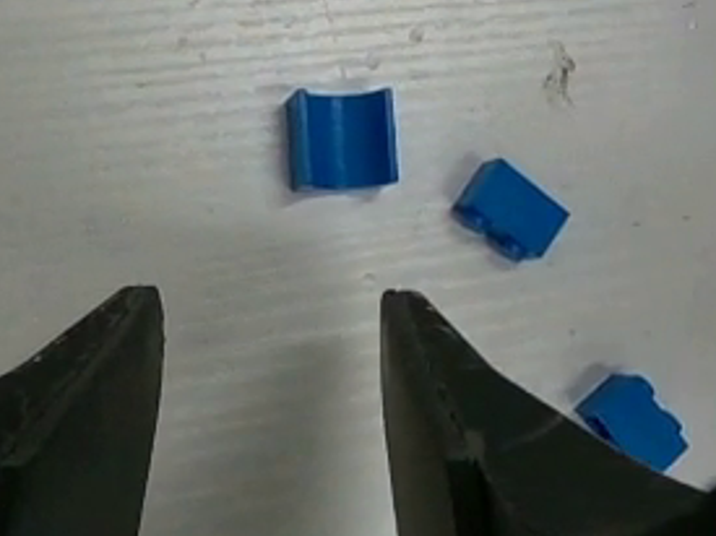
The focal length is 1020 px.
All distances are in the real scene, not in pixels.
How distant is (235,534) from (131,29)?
3.24 inches

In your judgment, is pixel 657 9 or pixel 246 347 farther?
pixel 657 9

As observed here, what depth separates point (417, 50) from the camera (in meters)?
0.174

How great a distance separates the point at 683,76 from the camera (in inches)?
7.36

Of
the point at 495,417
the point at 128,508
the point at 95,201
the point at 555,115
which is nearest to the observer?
the point at 495,417

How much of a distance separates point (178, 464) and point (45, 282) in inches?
1.39

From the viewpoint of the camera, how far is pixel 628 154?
18.3 centimetres

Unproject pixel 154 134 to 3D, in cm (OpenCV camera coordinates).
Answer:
(-3.3, -2.2, 16.2)

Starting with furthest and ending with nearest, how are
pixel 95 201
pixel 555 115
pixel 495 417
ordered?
pixel 555 115 → pixel 95 201 → pixel 495 417

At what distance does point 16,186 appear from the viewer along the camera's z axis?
0.512 feet

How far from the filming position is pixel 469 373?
109 millimetres

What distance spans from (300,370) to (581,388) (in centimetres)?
5.0

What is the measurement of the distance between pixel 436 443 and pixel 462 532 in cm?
1.6

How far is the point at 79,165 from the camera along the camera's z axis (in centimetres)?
15.9

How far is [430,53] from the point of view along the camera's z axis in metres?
0.174

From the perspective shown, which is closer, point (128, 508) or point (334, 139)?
point (128, 508)

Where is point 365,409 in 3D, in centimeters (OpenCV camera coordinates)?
(0.1, 2.3, 16.9)

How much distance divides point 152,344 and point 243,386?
2.8cm

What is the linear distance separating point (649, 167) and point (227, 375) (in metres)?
0.084

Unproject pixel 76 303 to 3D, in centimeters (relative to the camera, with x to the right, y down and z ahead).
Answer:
(-4.4, 0.5, 15.8)

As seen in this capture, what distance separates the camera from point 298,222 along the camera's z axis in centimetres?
16.7

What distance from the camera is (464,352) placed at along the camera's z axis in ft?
0.383

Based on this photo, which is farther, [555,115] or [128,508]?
[555,115]
